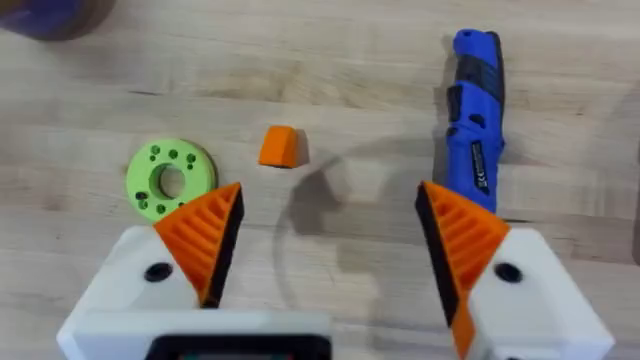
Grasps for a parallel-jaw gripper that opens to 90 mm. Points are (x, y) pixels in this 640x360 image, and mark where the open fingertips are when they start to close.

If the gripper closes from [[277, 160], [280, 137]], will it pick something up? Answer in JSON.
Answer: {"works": false, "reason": "too_narrow"}

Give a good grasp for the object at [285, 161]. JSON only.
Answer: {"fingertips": [[255, 144], [303, 146]]}

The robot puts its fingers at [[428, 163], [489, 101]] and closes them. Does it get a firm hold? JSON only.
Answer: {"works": false, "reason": "finger_hits_object"}

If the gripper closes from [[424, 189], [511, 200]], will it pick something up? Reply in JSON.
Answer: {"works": false, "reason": "off_balance"}

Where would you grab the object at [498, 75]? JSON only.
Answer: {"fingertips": [[435, 117], [505, 118]]}

